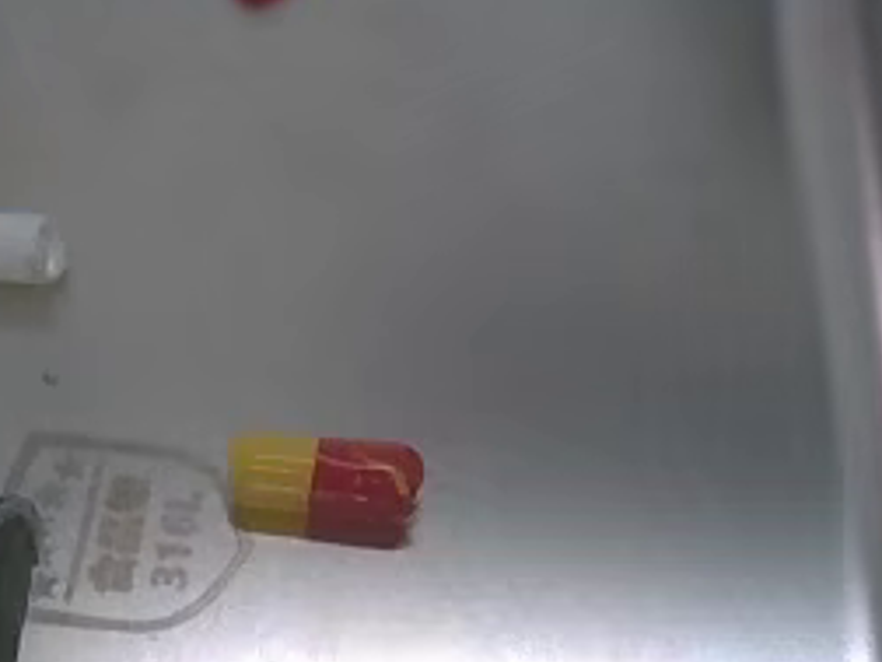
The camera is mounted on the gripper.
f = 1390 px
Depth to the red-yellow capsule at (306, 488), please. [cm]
About 13 cm
